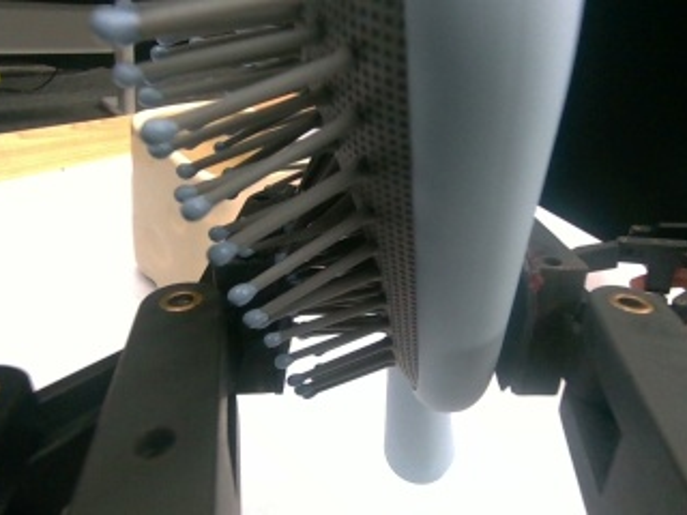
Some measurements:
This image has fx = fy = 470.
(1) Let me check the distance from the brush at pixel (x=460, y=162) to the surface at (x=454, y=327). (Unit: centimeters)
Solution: Estimated: 3.0 cm.
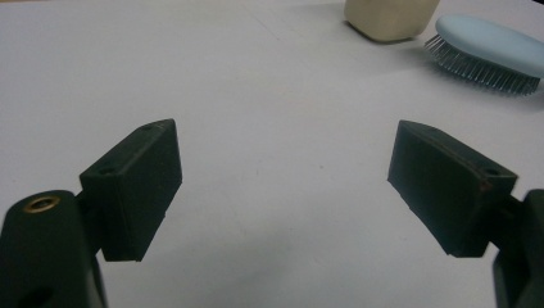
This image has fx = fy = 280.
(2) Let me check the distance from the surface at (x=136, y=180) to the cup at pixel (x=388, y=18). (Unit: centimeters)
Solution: Estimated: 30.6 cm.
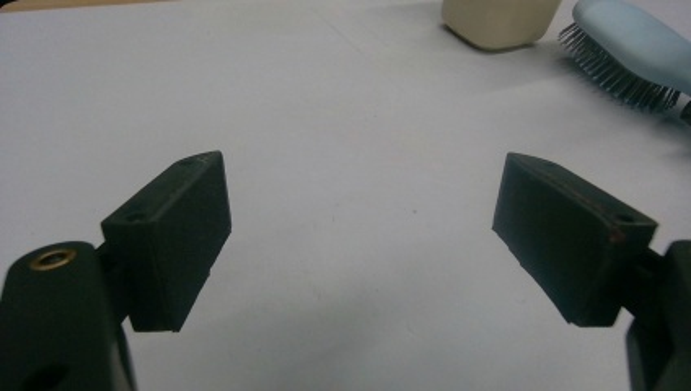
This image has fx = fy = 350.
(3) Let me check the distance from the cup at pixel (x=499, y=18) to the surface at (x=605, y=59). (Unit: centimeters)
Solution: Estimated: 8.8 cm.
